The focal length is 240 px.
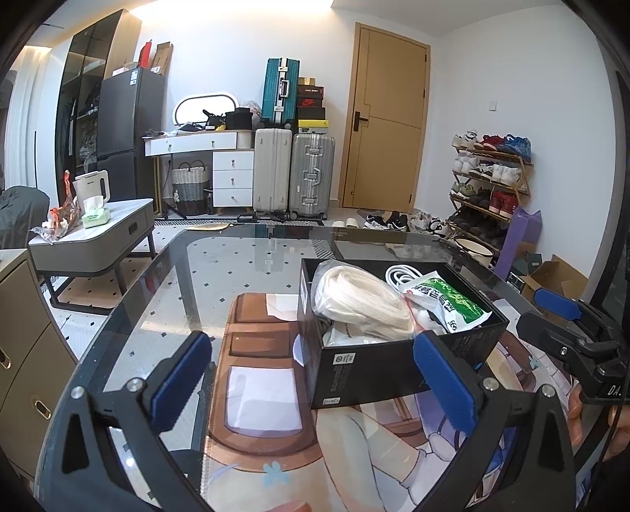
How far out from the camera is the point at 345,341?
6.42 inches

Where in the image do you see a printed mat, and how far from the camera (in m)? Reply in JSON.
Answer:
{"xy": [259, 397], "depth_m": 0.169}

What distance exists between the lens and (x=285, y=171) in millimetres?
1865

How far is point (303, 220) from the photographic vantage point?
2.010 metres

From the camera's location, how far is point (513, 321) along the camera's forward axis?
0.909 feet

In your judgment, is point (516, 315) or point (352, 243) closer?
point (516, 315)

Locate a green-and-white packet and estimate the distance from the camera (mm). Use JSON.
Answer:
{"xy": [448, 305], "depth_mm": 179}

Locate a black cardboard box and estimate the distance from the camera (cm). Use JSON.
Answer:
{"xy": [393, 366], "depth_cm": 15.2}

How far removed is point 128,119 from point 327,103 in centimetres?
188.4

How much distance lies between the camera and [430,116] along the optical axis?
2110mm

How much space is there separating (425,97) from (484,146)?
1344 mm

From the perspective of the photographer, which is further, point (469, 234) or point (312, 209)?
point (312, 209)

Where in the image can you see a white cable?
[402,273]

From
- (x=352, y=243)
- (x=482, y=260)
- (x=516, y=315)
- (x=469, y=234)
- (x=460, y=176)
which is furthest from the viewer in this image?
(x=460, y=176)

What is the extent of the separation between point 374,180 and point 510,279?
1.780 meters

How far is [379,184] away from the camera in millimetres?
2512

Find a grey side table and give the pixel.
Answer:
(94, 243)

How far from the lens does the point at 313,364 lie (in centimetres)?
15.8

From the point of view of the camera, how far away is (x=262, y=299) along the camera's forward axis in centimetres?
29.3

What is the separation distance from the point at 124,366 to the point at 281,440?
6.59 inches

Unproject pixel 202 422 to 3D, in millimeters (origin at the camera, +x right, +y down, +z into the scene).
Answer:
(-83, 121, 139)

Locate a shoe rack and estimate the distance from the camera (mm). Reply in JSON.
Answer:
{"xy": [492, 185], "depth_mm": 1297}

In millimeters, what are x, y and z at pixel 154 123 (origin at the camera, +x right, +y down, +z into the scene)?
(-1513, -1319, 1656)
